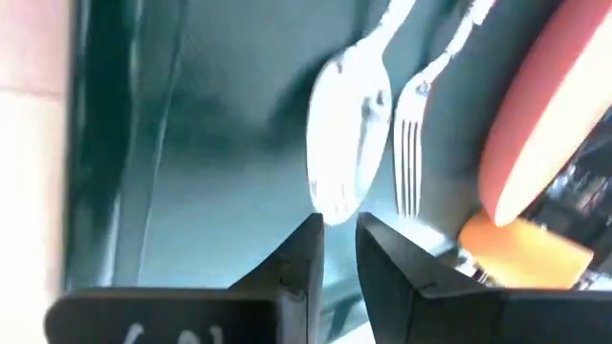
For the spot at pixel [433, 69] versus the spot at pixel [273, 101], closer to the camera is the spot at pixel [273, 101].
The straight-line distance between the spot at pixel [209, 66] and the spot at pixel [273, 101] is 0.025 m.
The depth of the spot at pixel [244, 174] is 0.111 m.
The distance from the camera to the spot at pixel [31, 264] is 0.074 m.
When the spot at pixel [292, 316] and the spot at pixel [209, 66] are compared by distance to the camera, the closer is the spot at pixel [292, 316].
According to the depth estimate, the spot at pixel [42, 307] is 0.082 m from the camera.
